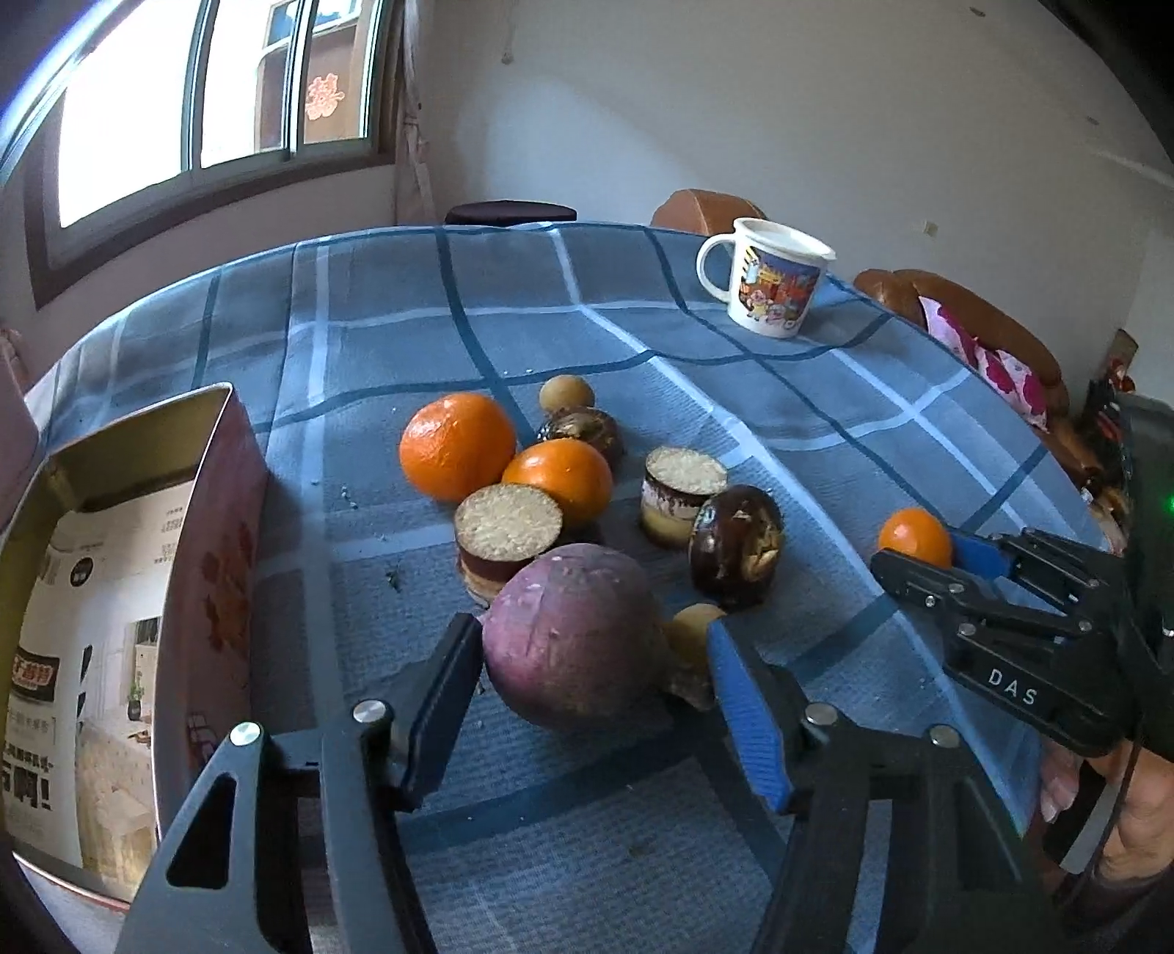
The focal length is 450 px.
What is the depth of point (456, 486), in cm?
16.0
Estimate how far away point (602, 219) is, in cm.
207.5
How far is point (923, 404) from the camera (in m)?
0.292
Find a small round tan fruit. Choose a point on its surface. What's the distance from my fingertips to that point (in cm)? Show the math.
Where the fingertips would meet: at (590, 623), depth ≈ 13.1 cm
Small round tan fruit: at (560, 392), depth ≈ 21.2 cm
Ahead = object depth − fingertip depth = 21.2 − 13.1 = 8.1 cm
Right of the fingertips ≈ -1.4 cm
Down from the fingertips ≈ -8.9 cm
Straight-line distance = √(ahead² + right² + down²) = √(8.1² + (-1.4)² + (-8.9)²) = 12.1 cm
